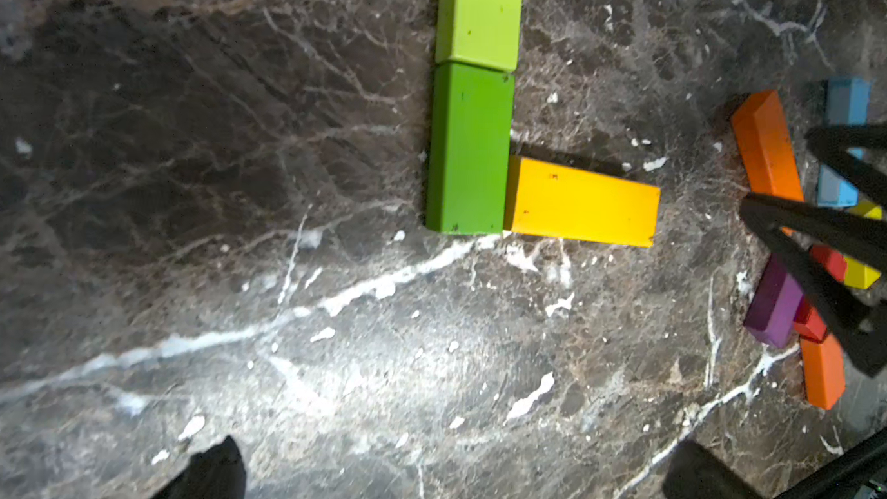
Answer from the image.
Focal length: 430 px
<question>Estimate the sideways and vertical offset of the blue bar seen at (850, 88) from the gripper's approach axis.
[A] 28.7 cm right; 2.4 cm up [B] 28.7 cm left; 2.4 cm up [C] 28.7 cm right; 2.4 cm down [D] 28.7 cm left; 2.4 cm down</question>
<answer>A</answer>
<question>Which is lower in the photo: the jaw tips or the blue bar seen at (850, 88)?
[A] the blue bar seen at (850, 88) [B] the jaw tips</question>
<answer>B</answer>
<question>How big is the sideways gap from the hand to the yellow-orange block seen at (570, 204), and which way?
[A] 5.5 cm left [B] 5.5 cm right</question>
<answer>B</answer>
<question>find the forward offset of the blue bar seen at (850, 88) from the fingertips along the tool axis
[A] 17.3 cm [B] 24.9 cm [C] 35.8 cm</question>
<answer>B</answer>
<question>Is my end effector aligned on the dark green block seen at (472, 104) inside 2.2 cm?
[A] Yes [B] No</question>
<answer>B</answer>
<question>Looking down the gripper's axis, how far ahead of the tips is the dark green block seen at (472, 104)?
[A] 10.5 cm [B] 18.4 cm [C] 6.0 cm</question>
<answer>A</answer>
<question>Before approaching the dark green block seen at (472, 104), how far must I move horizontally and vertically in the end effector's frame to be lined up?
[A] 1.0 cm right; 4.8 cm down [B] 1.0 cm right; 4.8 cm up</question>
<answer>B</answer>
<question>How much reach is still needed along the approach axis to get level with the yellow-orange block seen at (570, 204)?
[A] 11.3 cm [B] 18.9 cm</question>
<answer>A</answer>
